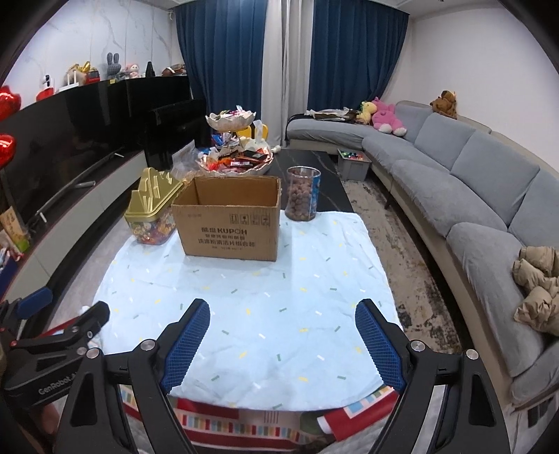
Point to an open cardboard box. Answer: (229, 223)
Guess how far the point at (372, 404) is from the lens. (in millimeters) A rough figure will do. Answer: The camera is 243 millimetres from the point at (372, 404).
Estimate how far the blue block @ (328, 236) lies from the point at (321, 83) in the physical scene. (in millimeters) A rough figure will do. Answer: I don't see a blue block.
